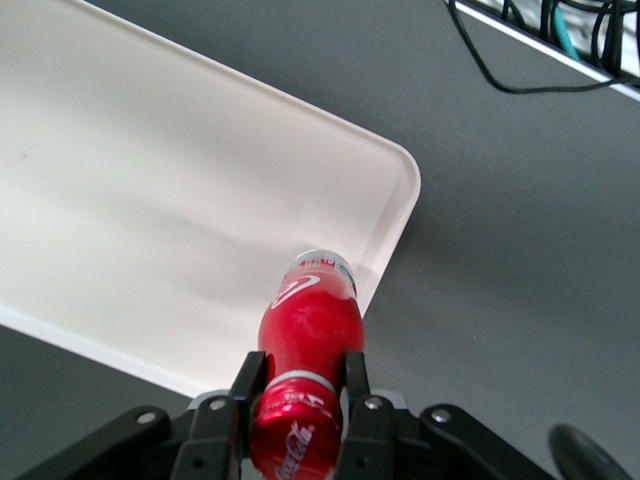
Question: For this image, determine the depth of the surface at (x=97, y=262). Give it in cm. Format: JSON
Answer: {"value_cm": 30.8}

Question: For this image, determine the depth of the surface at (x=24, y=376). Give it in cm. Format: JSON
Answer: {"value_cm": 31.8}

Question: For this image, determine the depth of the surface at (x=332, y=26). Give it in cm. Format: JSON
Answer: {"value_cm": 29.0}

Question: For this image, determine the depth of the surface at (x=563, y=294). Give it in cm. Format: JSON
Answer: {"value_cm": 32.6}

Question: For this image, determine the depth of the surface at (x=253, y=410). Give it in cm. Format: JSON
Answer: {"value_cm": 12.4}

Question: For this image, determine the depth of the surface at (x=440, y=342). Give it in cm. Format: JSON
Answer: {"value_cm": 32.8}

